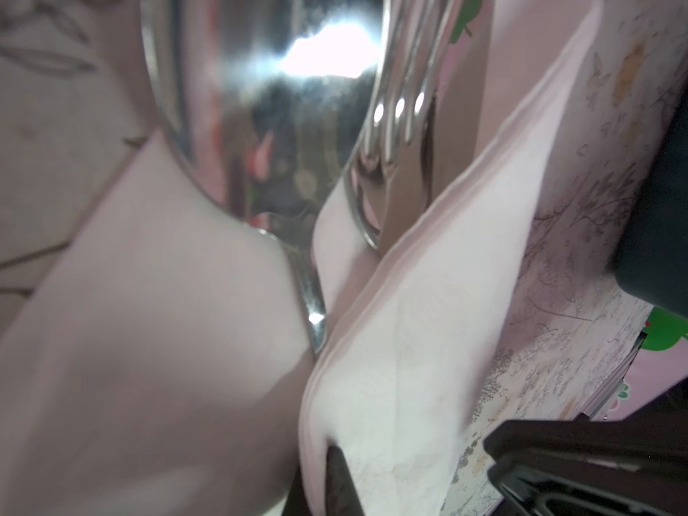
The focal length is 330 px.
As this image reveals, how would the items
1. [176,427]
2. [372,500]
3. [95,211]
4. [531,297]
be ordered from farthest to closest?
[531,297]
[372,500]
[176,427]
[95,211]

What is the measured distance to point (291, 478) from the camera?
92 millimetres

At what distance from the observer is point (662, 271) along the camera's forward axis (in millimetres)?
205

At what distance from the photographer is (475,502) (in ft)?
0.822

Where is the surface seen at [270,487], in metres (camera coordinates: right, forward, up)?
(-0.021, 0.089, -0.061)

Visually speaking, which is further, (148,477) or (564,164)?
(564,164)

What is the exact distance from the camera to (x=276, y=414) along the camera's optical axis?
0.265 ft

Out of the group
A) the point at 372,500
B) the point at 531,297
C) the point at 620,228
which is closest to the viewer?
the point at 372,500

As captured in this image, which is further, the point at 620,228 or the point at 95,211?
the point at 620,228

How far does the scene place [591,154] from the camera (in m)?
0.146

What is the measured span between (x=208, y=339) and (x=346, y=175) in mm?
41

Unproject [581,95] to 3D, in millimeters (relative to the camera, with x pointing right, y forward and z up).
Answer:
(81, 121, 52)

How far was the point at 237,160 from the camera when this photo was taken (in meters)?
0.053

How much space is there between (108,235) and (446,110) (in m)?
0.070

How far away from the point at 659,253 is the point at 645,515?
0.167 metres

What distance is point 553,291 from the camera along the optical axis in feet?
0.596

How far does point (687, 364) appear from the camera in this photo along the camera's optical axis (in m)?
0.501

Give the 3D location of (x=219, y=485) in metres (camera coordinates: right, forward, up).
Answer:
(-0.032, 0.078, -0.054)

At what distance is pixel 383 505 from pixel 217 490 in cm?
6.6

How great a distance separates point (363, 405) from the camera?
9.2cm

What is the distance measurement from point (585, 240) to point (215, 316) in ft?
0.635

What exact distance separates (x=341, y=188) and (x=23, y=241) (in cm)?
5.1

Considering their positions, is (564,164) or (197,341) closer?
(197,341)
